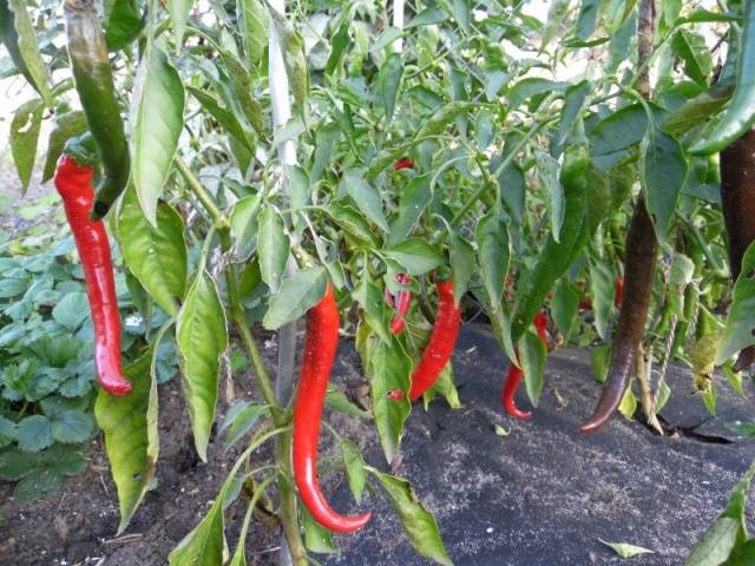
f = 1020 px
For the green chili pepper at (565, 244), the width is 2.4 cm.
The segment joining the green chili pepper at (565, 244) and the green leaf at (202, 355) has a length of 25.6 cm.
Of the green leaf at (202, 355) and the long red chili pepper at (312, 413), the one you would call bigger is the long red chili pepper.
